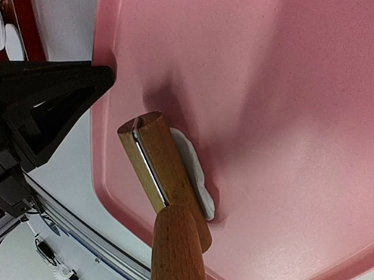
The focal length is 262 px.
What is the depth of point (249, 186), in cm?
15.9
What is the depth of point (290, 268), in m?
0.181
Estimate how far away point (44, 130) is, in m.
0.160
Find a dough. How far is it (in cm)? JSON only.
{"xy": [196, 181], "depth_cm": 16.5}
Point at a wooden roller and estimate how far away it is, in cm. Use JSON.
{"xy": [158, 159], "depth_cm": 14.5}
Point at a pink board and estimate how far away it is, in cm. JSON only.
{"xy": [303, 96], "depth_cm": 10.9}
